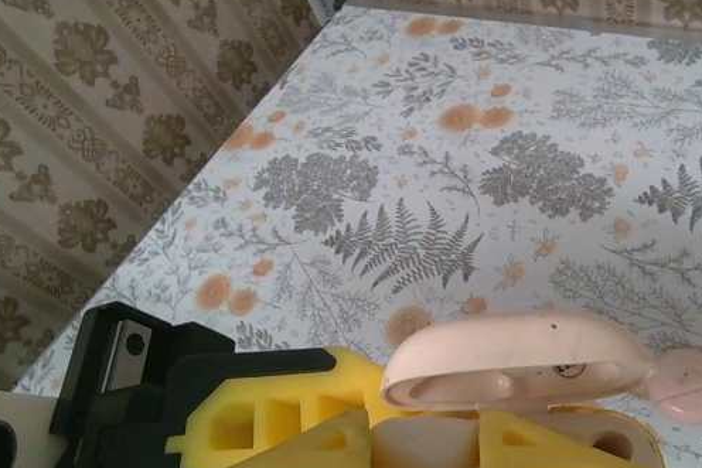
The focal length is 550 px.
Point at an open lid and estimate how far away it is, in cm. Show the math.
Position in the image: (525, 365)
Edges: (383, 372), (649, 352)
Apparent size = sqrt((649 - 383)**2 + (372 - 352)**2) = 267 px
Actual size ~ 5.0 cm
Distance = focal length * actual size / apparent size = 550 * 5.0 / 267 = 10.3 cm
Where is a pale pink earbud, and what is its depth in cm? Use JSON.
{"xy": [433, 450], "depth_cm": 8.6}
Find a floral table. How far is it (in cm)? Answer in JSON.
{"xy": [554, 174], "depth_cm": 50.5}
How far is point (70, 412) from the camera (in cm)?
13.3
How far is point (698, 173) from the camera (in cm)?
46.0
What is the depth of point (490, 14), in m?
0.686
